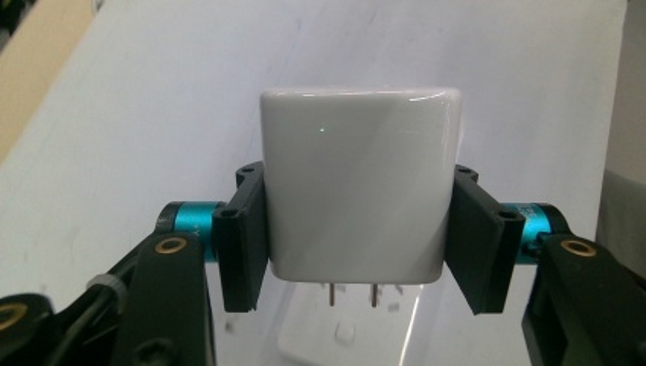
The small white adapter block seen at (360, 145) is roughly 0.05 m across.
